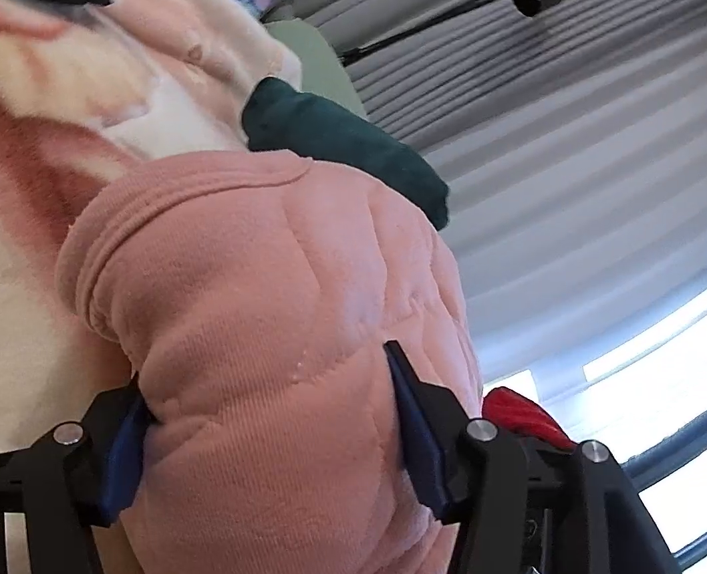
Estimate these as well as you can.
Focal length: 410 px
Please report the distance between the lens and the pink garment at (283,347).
The z-distance from the camera to the pink garment at (283,347) is 8.7 cm.
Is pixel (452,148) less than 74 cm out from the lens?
nope
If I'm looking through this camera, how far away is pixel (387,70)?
From the lens, pixel (387,70) is about 114.4 cm away.
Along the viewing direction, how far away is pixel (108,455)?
Measured from the camera, pixel (108,455) is 6.7 cm away.
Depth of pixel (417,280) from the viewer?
In camera coordinates, pixel (417,280) has a depth of 13.3 cm.
